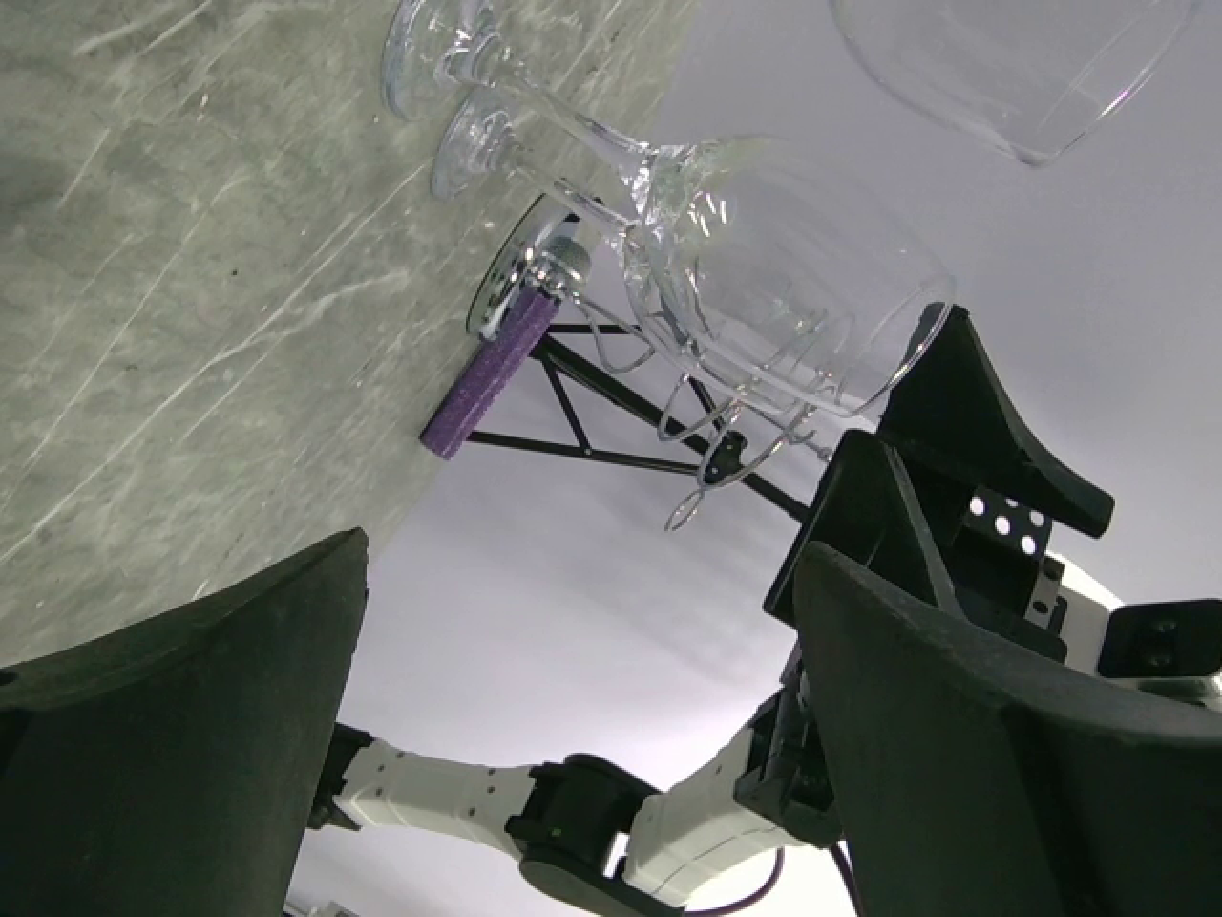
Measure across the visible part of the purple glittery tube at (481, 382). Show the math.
Real size ≈ 18.0 cm
Edges: (432, 449), (545, 297)
Size in the image = √((545 − 432)² + (449 − 297)²) = 189 px
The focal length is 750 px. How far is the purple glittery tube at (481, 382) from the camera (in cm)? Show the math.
Depth = focal length × real size ÷ size in the image = 750 × 18.0 ÷ 189 = 71.4 cm
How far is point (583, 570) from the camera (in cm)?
106.7
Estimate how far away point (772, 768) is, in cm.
39.7
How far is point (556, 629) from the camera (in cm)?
105.2
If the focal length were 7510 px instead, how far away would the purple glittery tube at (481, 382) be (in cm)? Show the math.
Depth = focal length × real size ÷ size in the image = 7510 × 18.0 ÷ 189 = 715.2 cm
